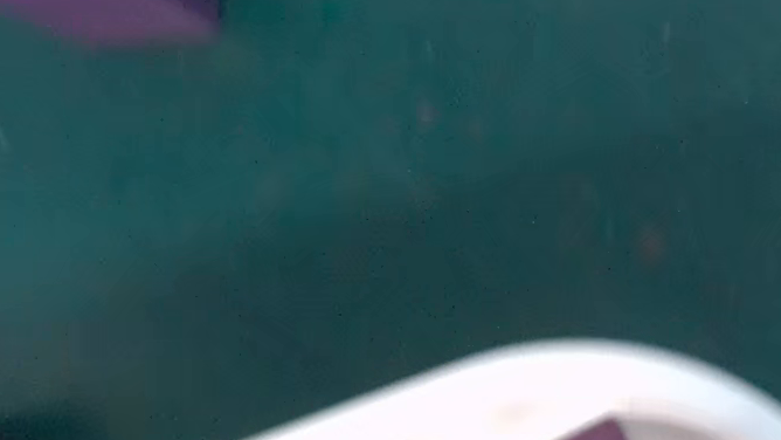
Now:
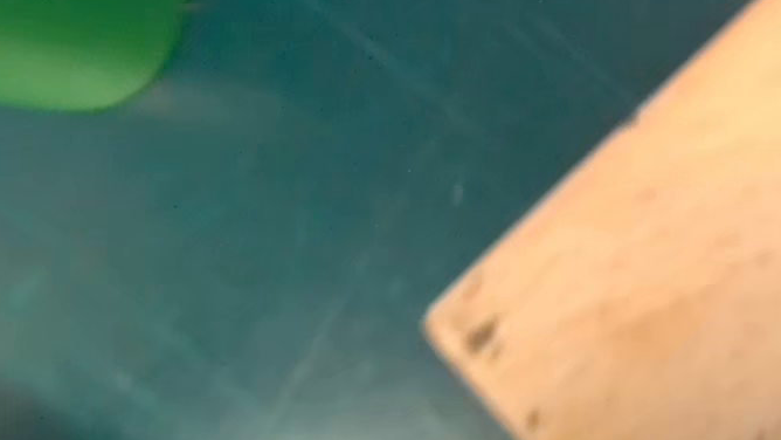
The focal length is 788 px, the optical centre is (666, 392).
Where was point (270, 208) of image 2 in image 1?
out of view
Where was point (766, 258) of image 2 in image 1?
out of view
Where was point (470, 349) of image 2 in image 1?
out of view
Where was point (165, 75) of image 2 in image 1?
out of view
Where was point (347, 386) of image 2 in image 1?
out of view
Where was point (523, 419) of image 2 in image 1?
out of view
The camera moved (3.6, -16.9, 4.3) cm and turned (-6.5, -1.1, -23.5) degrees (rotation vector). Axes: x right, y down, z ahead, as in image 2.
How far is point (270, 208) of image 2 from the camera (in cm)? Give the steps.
Same point in image 1: out of view, so can't triangulate
Estimated depth: about 9.2 cm
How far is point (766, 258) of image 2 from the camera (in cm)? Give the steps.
Same point in image 1: out of view, so can't triangulate
Estimated depth: about 6.2 cm
